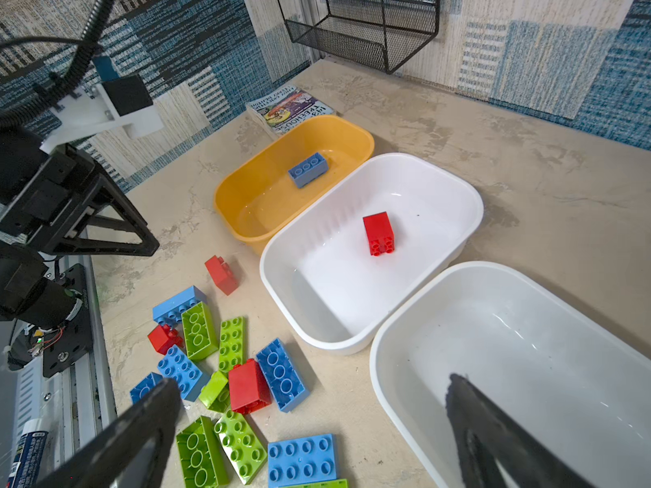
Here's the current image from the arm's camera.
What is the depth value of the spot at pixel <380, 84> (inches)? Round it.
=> 24
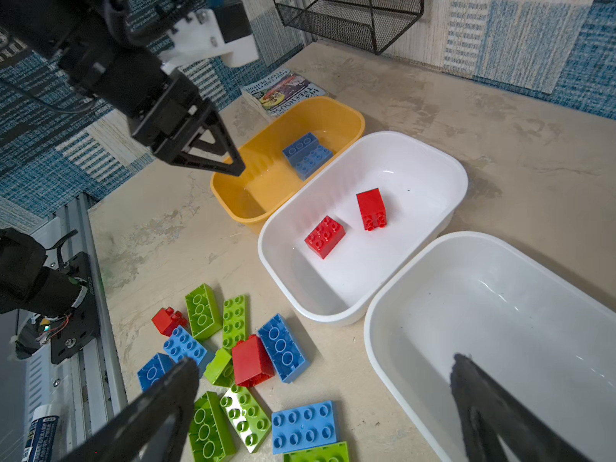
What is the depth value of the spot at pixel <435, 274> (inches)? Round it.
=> 11
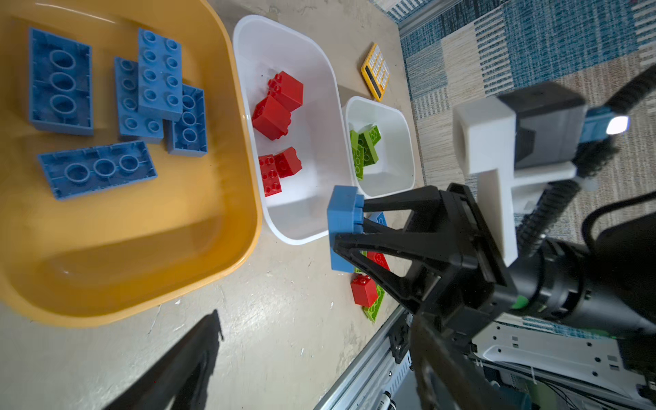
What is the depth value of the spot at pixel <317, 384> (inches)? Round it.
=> 14
